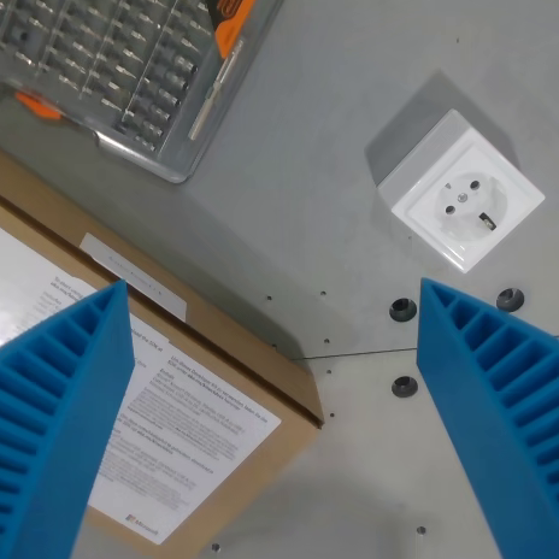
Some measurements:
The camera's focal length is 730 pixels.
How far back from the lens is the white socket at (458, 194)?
~0.415 metres
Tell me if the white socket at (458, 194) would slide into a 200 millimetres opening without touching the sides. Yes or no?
yes
